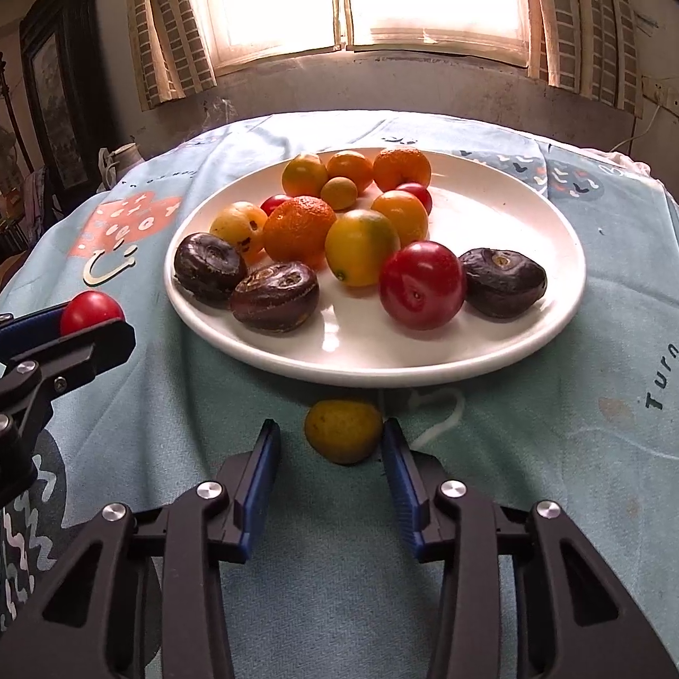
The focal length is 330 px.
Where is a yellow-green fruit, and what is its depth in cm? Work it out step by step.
Location: (343, 429)
Opposite edges: (304, 430), (380, 434)
Apparent span = √((380 - 304)² + (434 - 430)²) = 76 px
Actual span ≈ 2.8 cm
Depth = focal length × actual span / apparent span = 330 × 2.8 / 76 = 12.2 cm
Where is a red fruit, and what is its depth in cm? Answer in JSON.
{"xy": [422, 281], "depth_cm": 12.4}
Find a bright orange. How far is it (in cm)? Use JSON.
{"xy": [396, 166], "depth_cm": 21.2}
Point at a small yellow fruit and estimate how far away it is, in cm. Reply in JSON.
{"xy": [340, 192], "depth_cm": 22.3}
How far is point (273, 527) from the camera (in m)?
0.11
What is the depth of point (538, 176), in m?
0.23
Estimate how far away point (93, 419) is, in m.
0.14
